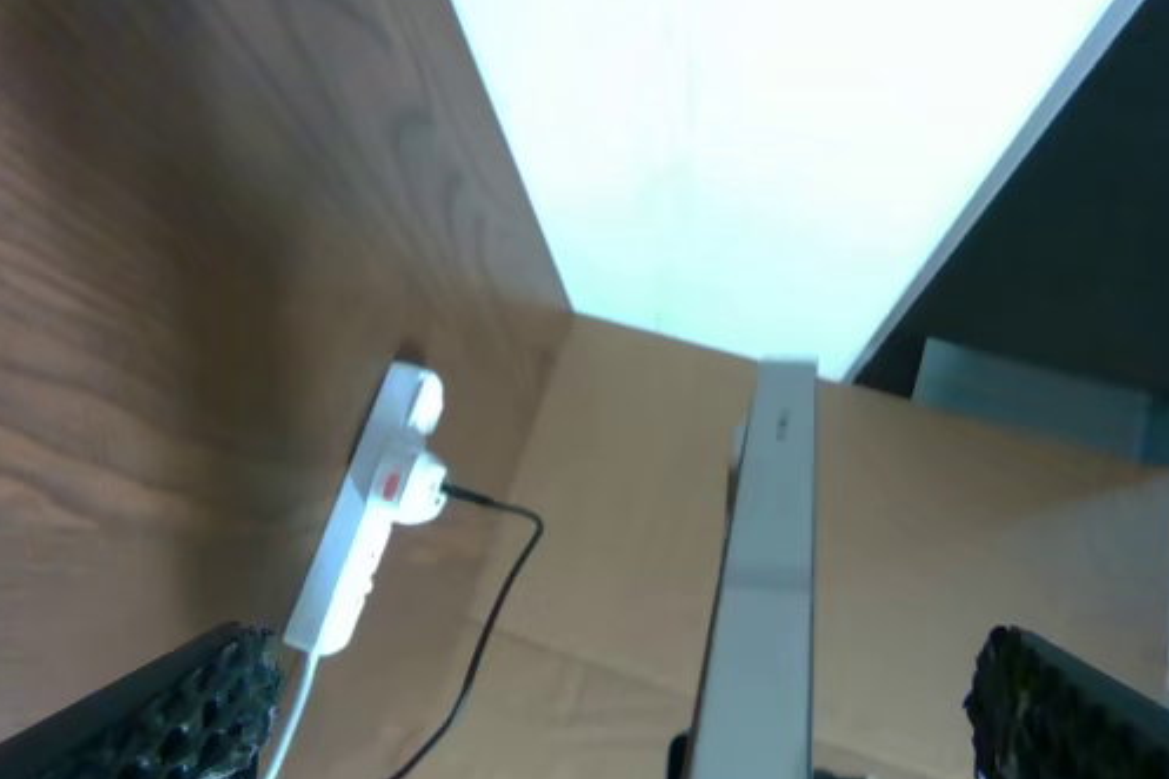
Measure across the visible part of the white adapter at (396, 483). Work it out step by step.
Physical size: about 20.3 cm
Opposite edges: (331, 652), (437, 380)
Apparent size = sqrt((437 - 331)^2 + (652 - 380)^2) = 292 px
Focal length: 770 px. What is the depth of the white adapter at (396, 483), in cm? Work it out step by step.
Depth = focal length * physical size / apparent size = 770 * 20.3 / 292 = 53.5 cm
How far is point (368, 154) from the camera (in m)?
0.443
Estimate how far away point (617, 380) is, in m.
0.983
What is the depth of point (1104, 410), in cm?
91.0
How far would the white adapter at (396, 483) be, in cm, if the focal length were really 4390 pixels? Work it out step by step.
Depth = focal length * physical size / apparent size = 4390 * 20.3 / 292 = 305.2 cm
